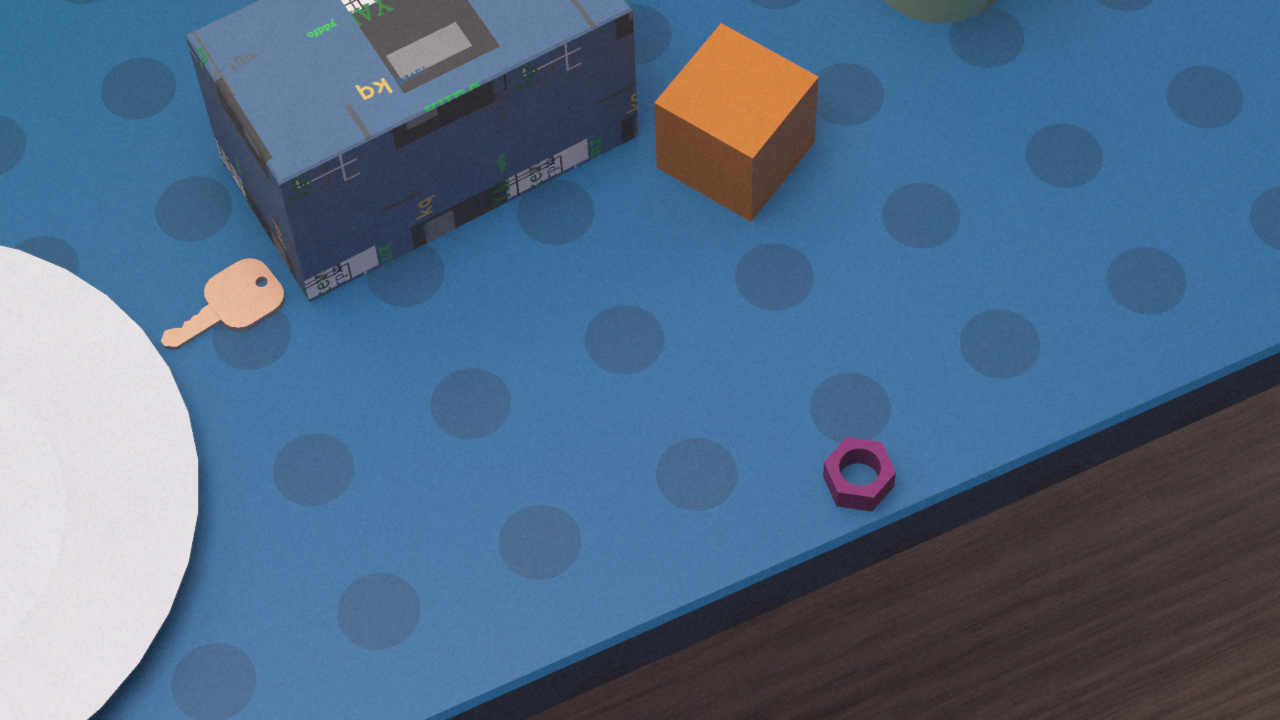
### Camera-to-box at [406, 115] range? I need it in cm. A rough figure will do. Number only.
83

### Along the viewing direction, how far away is the nut at [859, 455]? I need it in cm. A rough figure will do. Number only.
84

### What depth would a depth sensor at the camera report for the key at [232, 303]? I need it in cm. A rough figure will do. Number only.
88

### How far away does the block at [736, 122] sit from the point where this was shot? I need it in cm. A rough figure will do. Number only.
86

